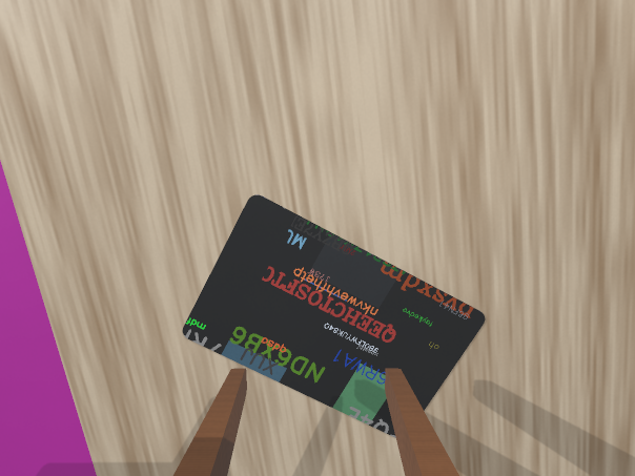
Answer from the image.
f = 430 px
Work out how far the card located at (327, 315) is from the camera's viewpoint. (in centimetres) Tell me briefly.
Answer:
The estimated depth of the card located at (327, 315) from the camera is 14.1 centimetres.
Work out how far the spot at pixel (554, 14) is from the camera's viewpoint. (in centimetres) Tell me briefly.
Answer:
The estimated depth of the spot at pixel (554, 14) from the camera is 12.1 centimetres.
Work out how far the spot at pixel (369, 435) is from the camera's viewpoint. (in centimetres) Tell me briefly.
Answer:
The estimated depth of the spot at pixel (369, 435) from the camera is 15.3 centimetres.
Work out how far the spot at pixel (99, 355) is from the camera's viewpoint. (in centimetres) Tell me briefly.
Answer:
The estimated depth of the spot at pixel (99, 355) from the camera is 14.5 centimetres.
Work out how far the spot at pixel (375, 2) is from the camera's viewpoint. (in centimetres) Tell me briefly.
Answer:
The estimated depth of the spot at pixel (375, 2) from the camera is 12.0 centimetres.
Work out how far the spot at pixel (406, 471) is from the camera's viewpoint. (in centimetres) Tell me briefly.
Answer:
The estimated depth of the spot at pixel (406, 471) from the camera is 8.6 centimetres.
